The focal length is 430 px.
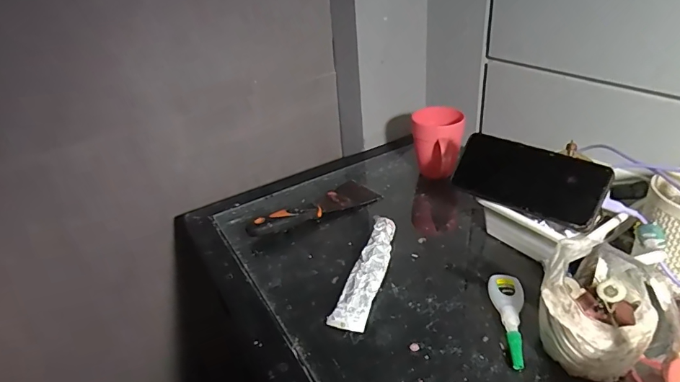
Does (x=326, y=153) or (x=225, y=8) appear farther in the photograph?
(x=326, y=153)

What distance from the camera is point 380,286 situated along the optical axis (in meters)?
0.496

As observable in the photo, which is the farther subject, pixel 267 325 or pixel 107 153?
pixel 267 325

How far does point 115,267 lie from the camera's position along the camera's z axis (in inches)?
28.38

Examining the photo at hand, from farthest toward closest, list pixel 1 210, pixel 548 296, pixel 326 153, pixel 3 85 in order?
1. pixel 326 153
2. pixel 1 210
3. pixel 3 85
4. pixel 548 296

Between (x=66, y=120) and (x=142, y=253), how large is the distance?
26.0 cm

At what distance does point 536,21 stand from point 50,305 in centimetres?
89.3

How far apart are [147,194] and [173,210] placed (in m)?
0.052

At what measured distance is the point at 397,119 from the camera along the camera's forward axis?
801mm

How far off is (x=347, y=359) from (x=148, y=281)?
0.481 meters

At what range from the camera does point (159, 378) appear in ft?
2.714

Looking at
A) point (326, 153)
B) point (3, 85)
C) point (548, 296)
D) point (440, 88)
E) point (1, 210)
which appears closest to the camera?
point (548, 296)

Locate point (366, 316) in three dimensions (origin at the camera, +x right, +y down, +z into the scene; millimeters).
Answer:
(28, 133, 455)

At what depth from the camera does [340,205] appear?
63.8 centimetres

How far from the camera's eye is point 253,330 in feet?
2.834

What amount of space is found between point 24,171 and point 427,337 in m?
0.555

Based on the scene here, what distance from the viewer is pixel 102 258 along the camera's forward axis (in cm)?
70.2

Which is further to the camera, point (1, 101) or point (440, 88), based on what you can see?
point (440, 88)

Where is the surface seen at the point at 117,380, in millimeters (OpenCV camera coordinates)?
(-411, 351, 795)

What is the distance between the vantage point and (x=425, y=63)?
0.755 meters

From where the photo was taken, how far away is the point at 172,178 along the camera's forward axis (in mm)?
673

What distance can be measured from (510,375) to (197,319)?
0.623 meters

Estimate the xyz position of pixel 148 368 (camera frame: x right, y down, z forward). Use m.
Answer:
(-0.364, 0.339, 0.819)
